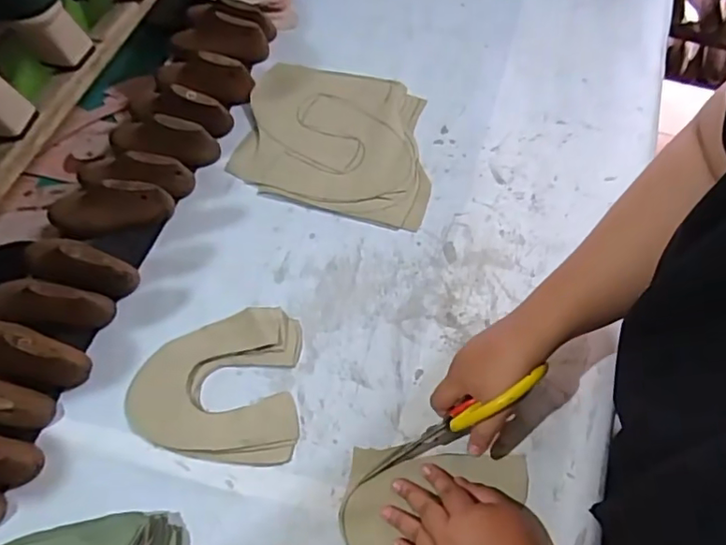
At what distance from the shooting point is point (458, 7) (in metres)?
0.876

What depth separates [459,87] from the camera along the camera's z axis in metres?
0.787

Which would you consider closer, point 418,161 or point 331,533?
point 331,533

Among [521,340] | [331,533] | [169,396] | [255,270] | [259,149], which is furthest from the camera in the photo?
[259,149]

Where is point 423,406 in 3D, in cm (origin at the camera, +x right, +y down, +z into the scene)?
(6.5, 14.1, 57.5)

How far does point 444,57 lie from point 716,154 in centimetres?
48.7

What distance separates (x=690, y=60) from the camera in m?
1.401

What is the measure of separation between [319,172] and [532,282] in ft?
0.996

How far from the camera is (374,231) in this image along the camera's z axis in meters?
0.698

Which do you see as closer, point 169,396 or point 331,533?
point 331,533

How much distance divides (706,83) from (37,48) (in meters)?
1.462

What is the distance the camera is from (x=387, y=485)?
1.765ft

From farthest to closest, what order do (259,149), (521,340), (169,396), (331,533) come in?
1. (259,149)
2. (169,396)
3. (331,533)
4. (521,340)

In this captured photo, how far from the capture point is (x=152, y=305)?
2.283ft

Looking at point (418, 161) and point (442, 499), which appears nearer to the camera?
point (442, 499)

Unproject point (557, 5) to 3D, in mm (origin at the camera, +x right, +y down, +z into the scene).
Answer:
(300, -405, 851)

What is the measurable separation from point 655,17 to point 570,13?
13.0cm

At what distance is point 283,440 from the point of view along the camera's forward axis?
0.587m

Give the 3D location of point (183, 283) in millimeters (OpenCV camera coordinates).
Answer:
(-197, 16, 701)

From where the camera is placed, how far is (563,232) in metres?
0.650

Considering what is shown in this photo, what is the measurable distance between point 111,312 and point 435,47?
550mm

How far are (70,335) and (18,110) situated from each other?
24.1 cm

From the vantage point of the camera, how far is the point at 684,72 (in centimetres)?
143.2
